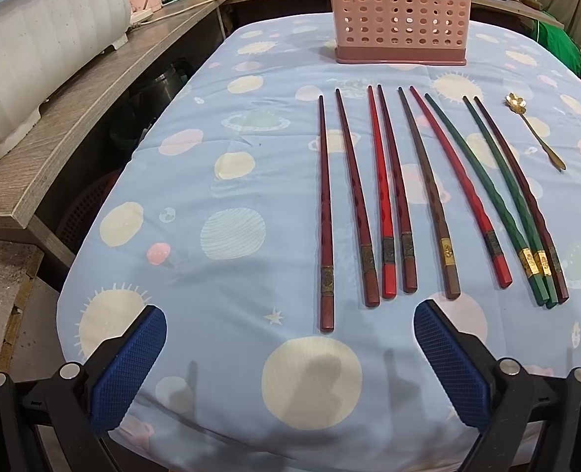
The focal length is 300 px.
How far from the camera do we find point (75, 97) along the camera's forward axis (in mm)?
275

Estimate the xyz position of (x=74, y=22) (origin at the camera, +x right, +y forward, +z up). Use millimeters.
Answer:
(-286, 247, 274)

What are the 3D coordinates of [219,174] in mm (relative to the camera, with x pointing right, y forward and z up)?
(-59, 245, 51)

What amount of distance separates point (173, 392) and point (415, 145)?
254mm

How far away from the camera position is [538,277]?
14.6cm

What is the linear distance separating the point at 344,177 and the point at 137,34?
50.1 centimetres

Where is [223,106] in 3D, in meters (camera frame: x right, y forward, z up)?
(-0.076, 0.313, 0.145)

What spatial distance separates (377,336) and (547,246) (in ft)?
0.460

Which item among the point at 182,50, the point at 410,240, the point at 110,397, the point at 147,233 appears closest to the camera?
the point at 110,397

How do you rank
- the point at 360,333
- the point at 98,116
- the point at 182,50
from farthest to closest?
the point at 182,50, the point at 98,116, the point at 360,333

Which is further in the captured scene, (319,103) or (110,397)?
(319,103)

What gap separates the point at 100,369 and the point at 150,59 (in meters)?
0.396

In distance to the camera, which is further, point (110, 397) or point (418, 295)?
point (418, 295)

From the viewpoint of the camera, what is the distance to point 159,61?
22.70 inches

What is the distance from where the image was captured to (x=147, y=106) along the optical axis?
1.906 feet

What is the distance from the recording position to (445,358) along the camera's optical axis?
0.087 m

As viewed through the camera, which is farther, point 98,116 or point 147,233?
point 98,116

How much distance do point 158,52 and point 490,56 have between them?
0.496m

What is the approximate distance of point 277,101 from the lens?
302mm

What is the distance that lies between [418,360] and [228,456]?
112mm

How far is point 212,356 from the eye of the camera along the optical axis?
0.160 metres

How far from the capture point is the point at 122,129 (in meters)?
0.611

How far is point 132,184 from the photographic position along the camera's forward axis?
0.258 meters
